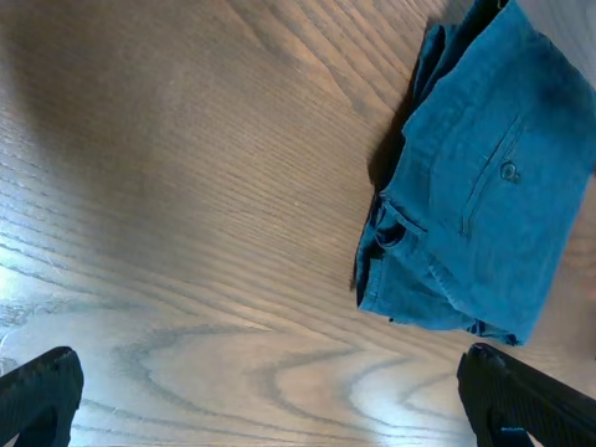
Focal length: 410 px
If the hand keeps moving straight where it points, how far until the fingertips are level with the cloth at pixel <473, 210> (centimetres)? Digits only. 26.3
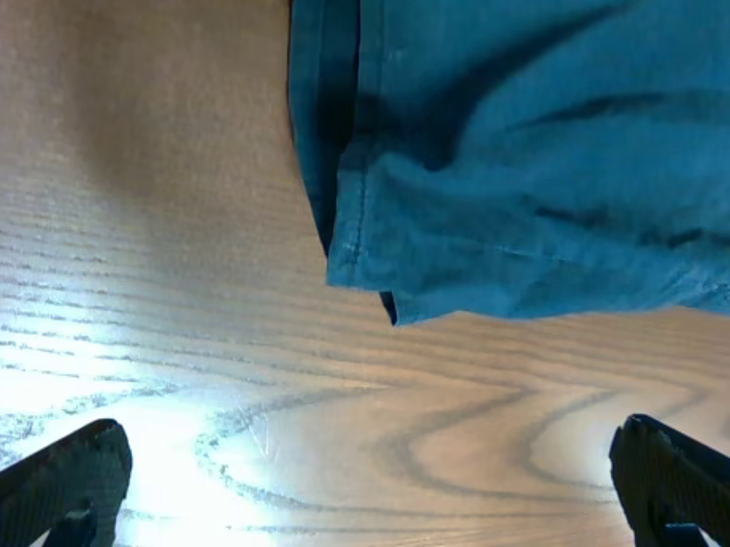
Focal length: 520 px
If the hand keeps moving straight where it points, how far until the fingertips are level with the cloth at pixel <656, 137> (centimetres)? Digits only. 26.0
